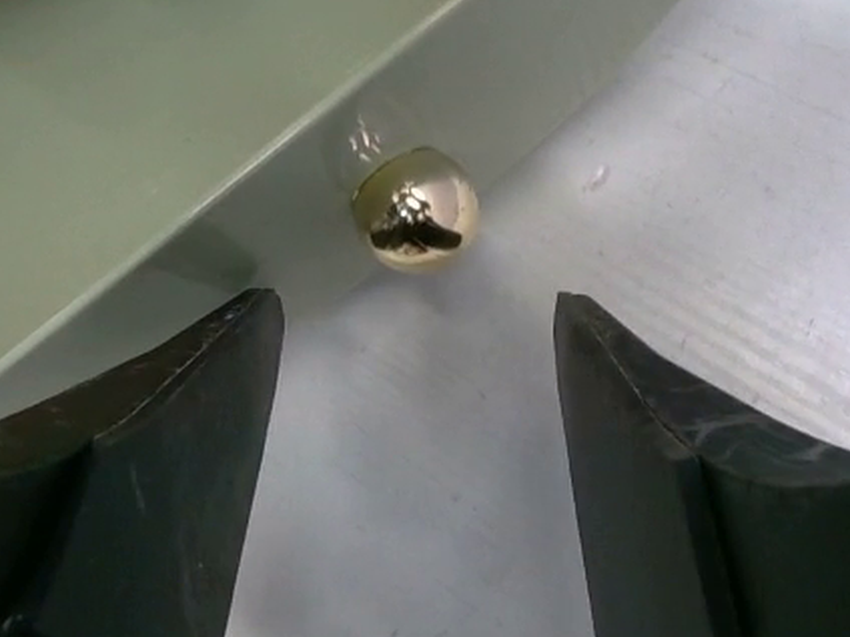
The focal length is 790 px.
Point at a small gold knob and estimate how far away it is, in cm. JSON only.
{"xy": [413, 209], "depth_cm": 14.0}
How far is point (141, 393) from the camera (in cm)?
9.3
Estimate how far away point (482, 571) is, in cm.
18.1
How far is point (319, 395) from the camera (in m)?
0.201
